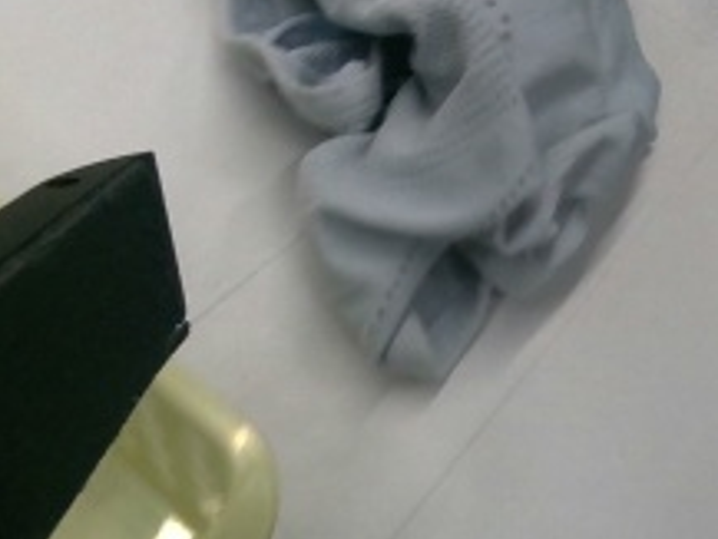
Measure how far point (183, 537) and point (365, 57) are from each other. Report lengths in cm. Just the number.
17.9
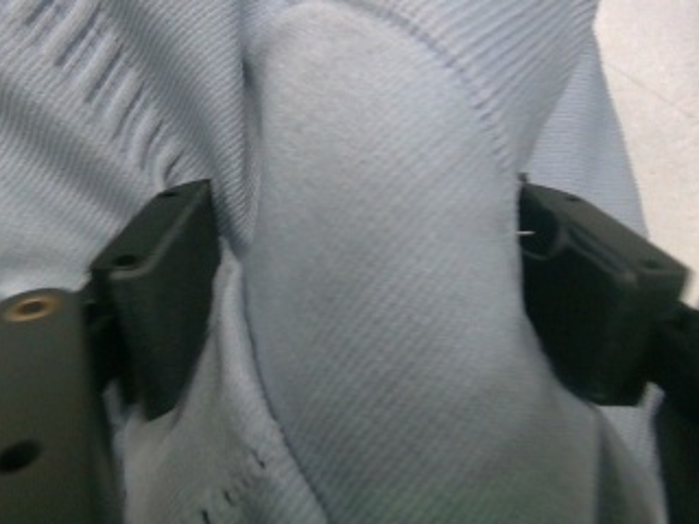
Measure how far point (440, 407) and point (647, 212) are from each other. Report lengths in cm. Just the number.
11.3
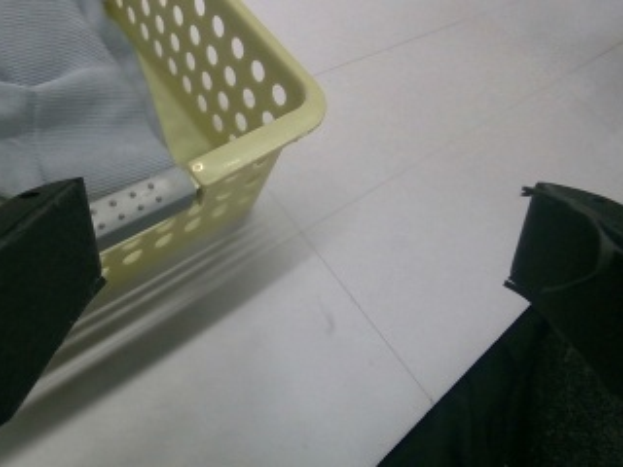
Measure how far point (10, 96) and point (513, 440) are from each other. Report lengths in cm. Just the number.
31.0
